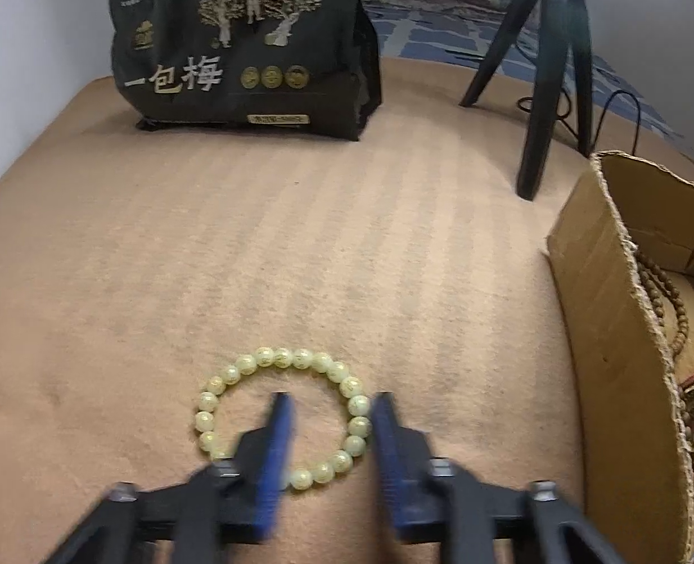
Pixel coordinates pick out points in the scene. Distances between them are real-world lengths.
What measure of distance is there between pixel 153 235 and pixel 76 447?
0.401ft

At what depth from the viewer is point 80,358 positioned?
0.13 meters

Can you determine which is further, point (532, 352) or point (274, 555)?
point (532, 352)

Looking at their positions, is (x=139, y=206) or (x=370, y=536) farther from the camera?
(x=139, y=206)

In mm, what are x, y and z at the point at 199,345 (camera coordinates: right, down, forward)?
(-62, 26, 134)

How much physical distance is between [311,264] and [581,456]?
0.472 feet

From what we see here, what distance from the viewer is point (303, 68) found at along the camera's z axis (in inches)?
7.58

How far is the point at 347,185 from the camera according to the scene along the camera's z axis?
0.19 meters

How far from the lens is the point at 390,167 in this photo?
0.21 meters

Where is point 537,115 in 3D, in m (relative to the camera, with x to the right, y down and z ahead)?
(0.121, -0.108, 0.178)

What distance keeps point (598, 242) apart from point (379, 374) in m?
0.10

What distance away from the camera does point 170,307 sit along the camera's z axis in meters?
0.15

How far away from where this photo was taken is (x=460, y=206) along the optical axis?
0.601ft

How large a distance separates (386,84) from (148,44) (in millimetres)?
220

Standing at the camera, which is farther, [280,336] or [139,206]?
[139,206]

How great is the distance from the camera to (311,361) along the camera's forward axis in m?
0.13

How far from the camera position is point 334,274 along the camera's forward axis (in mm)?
154

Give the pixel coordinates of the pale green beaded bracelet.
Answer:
(283, 359)
